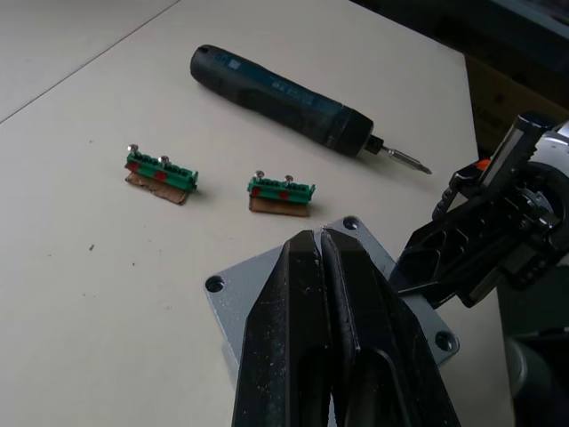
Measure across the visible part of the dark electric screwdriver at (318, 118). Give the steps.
True size ≈ 23.0 cm
Opposite edges: (191, 58), (427, 169)
Size in the image = √((427 - 191)² + (169 - 58)²) = 261 px
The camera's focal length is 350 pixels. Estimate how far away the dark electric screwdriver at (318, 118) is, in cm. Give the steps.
Distance from the camera = focal length × true size / size in the image = 350 × 23.0 / 261 = 30.8 cm
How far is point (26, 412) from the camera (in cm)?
15.3
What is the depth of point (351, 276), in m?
0.07
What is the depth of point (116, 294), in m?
0.19
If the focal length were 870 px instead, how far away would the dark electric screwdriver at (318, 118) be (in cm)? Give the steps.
Distance from the camera = focal length × true size / size in the image = 870 × 23.0 / 261 = 76.7 cm
